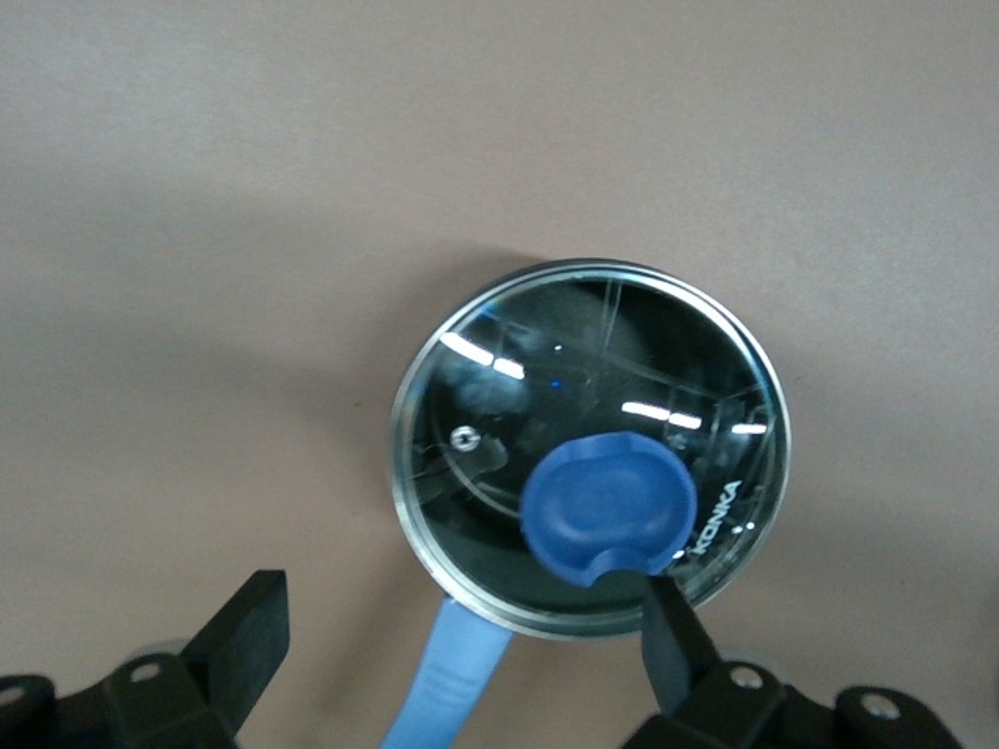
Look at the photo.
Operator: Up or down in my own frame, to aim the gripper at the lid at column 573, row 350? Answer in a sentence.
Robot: For pointing at the lid at column 573, row 350, the required vertical shift in the tool frame is up.
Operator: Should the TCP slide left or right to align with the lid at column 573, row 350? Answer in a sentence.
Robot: In the photo, the lid at column 573, row 350 is found to the right of the gripper.
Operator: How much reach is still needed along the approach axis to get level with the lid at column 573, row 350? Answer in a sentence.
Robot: Projected onto the approach axis, the distance from the fingertips to the lid at column 573, row 350 comes to 14.3 cm.
